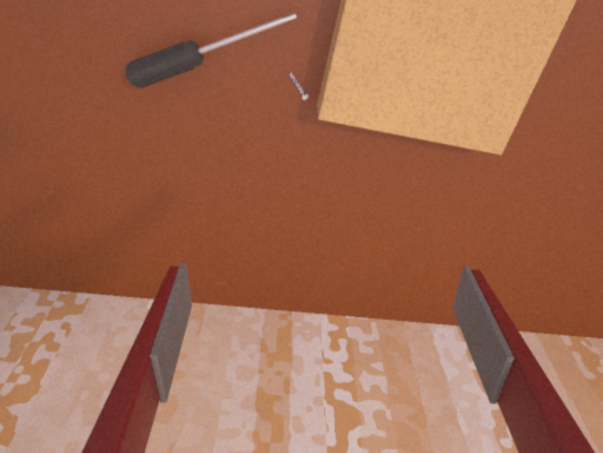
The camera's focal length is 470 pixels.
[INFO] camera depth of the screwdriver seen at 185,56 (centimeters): 37
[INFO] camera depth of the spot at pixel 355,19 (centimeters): 34
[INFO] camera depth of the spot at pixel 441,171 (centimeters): 45
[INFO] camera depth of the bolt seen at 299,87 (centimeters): 40
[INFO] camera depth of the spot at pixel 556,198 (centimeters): 47
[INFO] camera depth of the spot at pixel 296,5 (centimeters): 37
